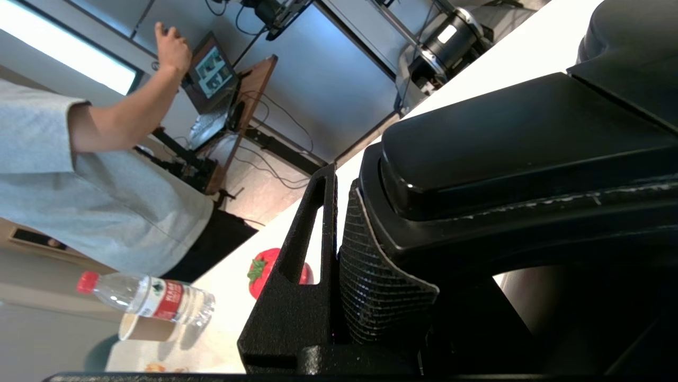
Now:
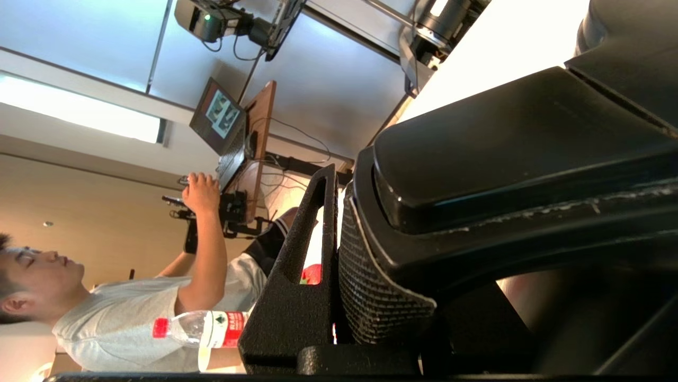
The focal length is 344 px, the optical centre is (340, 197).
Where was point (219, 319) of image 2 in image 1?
[156, 287]
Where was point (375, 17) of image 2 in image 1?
[382, 29]
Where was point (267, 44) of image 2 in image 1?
[272, 23]
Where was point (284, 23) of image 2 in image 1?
[294, 7]
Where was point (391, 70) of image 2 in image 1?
[385, 85]
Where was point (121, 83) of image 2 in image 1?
[106, 21]
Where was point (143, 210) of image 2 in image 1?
hidden
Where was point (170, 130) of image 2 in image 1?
[144, 84]
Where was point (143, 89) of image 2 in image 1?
[128, 33]
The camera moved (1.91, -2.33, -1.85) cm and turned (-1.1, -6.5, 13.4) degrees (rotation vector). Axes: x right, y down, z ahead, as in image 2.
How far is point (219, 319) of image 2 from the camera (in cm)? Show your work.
In image 1: (156, 287)
Lens distortion: small
With the camera's turn undone = (156, 287) rotated by (1.1, 6.5, -13.4) degrees = (227, 310)
Disparity in y = 310 - 319 = -9 px, too small to triangulate
Depth: about 61.8 cm
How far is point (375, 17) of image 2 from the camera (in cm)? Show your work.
In image 1: (382, 29)
Lens distortion: small
With the camera's turn undone = (382, 29) rotated by (1.1, 6.5, -13.4) degrees = (380, 8)
Disparity in y = 8 - 17 = -9 px, too small to triangulate
Depth: about 152.0 cm
